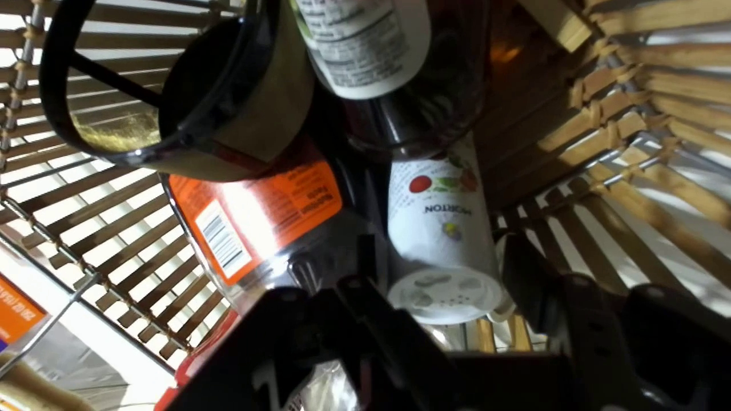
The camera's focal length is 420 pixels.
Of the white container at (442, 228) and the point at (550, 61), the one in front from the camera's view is the white container at (442, 228).
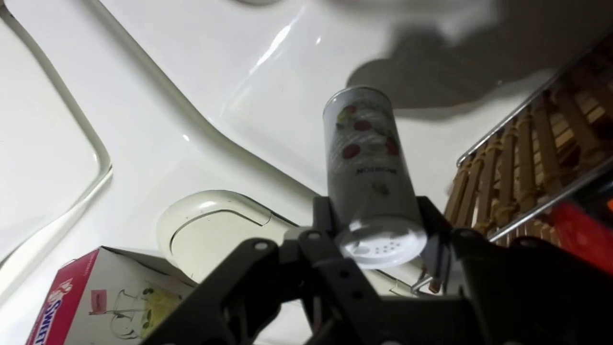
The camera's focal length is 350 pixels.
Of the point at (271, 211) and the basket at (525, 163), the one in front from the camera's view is the basket at (525, 163).
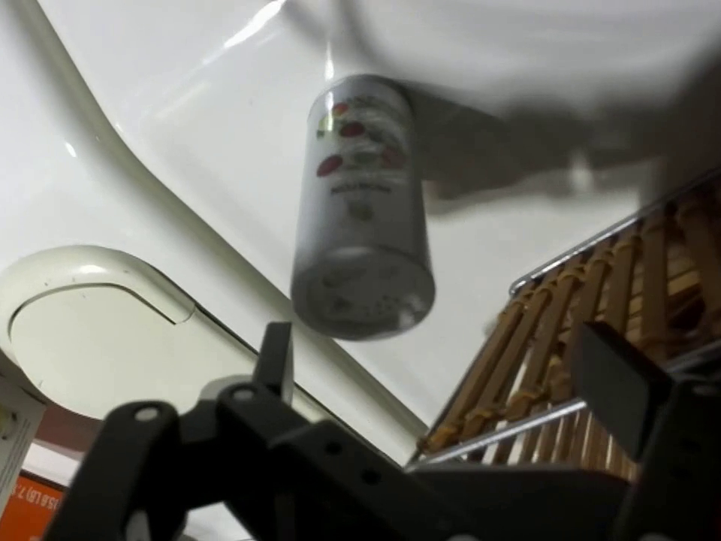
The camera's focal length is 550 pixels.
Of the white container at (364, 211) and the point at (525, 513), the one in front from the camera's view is the point at (525, 513).
